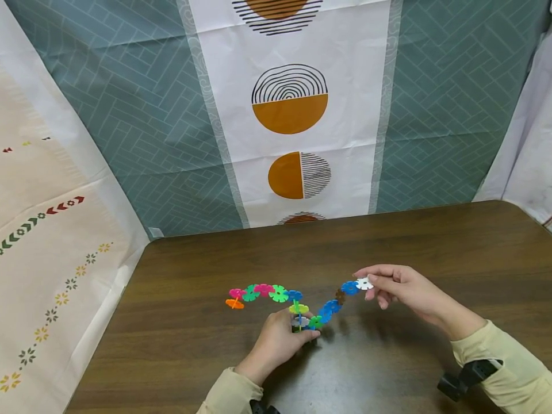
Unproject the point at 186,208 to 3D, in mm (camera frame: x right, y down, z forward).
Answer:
(-236, 5, 705)

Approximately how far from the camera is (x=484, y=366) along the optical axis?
34.4 centimetres

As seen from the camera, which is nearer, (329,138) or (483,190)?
(329,138)

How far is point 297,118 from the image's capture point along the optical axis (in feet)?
1.877

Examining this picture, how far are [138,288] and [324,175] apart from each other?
54.8cm

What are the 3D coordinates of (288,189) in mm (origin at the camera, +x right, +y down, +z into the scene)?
(32, -49, 679)

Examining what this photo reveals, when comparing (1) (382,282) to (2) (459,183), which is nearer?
(1) (382,282)

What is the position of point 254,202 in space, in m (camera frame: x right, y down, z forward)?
(-0.056, -0.012, 0.701)

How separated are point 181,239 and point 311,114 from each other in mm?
518

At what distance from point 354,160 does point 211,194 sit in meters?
0.358

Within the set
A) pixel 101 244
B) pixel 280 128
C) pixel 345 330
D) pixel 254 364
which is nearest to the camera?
pixel 254 364

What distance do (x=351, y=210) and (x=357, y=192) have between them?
6.8 cm

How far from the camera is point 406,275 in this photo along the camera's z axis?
429 mm

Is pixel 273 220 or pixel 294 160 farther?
pixel 273 220

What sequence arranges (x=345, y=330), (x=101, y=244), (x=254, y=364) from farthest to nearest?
(x=101, y=244)
(x=345, y=330)
(x=254, y=364)

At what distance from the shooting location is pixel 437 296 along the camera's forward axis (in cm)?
39.7

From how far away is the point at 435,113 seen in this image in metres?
0.569

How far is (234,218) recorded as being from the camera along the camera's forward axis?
29.52 inches

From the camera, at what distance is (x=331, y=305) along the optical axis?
1.554 ft

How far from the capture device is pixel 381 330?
50.1cm

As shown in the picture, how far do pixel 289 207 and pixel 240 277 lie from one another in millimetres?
234

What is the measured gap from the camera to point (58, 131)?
49.7 cm

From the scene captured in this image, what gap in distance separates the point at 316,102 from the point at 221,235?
46.1 centimetres
